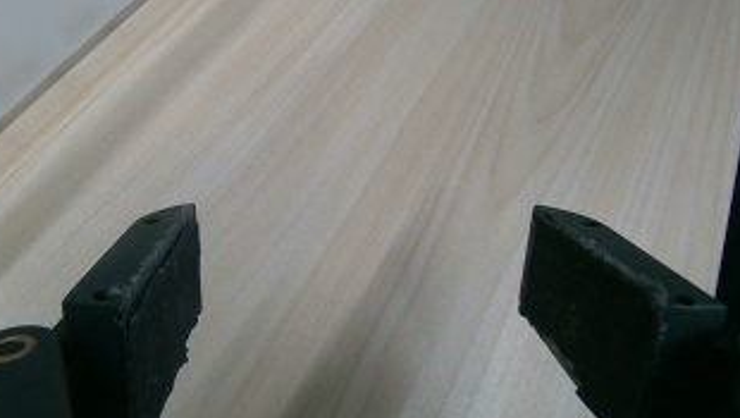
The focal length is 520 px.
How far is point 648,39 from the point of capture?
21.4 centimetres

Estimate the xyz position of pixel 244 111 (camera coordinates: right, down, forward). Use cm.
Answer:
(-3.9, -3.1, 15.9)

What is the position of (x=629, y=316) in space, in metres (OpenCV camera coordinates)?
(0.035, 0.015, 0.075)

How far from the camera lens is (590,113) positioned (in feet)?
0.623

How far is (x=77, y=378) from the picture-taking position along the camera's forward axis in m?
0.063

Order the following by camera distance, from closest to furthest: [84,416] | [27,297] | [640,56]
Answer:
[84,416], [27,297], [640,56]

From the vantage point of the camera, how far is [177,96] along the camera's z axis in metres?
0.156

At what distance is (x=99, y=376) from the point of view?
6.3 centimetres

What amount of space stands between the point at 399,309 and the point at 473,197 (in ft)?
0.145

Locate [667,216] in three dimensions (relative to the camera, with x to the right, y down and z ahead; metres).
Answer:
(0.095, 0.002, 0.177)

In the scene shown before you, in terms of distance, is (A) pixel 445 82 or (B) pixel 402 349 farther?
(A) pixel 445 82

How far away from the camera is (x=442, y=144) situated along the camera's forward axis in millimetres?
170

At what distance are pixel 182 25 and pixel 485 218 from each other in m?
0.117

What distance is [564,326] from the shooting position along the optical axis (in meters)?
0.090

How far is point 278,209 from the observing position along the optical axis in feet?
0.482

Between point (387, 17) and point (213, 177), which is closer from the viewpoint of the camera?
point (213, 177)

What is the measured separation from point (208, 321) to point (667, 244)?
141 mm

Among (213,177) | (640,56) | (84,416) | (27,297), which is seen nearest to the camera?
(84,416)

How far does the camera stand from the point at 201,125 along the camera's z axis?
0.503 feet

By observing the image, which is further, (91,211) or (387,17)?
(387,17)

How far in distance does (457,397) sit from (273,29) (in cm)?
12.9

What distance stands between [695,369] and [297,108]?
0.125 metres

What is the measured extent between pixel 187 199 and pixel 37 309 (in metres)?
0.047
